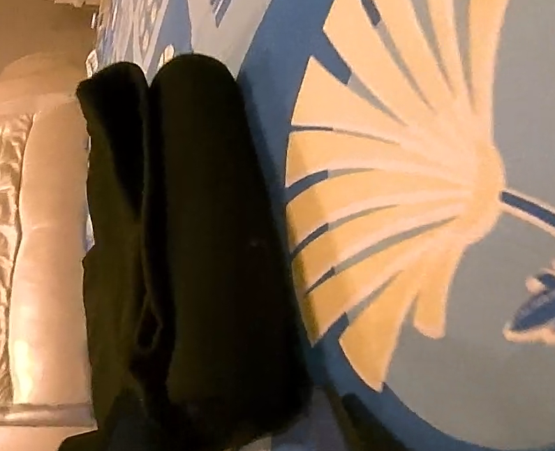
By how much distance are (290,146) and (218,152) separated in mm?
30

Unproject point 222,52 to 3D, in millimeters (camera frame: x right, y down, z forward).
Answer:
(-29, -101, 234)

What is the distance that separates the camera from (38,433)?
97.8cm

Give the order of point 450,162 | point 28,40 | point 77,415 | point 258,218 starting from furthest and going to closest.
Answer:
1. point 28,40
2. point 77,415
3. point 258,218
4. point 450,162

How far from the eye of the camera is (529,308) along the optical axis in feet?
0.250

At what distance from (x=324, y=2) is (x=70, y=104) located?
5.718 ft

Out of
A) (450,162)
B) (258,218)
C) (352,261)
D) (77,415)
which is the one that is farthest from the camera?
(77,415)

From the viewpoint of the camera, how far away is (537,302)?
0.246 feet

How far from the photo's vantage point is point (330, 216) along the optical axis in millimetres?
144

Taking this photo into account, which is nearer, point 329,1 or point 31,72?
point 329,1

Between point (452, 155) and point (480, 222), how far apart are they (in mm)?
18

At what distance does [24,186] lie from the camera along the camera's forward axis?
139.1 centimetres

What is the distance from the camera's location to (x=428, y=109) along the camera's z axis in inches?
4.11

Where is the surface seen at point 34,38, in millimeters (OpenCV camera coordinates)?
(-1327, -1134, 2011)

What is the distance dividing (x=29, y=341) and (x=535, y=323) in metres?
1.355

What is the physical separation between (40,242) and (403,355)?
1.447 meters

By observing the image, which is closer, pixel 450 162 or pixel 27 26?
pixel 450 162

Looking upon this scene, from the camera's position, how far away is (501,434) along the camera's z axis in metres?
0.078

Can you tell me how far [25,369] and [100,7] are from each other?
6.261 ft

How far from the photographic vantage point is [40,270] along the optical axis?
124.3cm

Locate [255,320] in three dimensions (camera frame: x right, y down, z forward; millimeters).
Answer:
(-8, 33, 146)

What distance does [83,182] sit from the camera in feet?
4.745

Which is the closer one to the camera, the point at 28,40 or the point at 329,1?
the point at 329,1
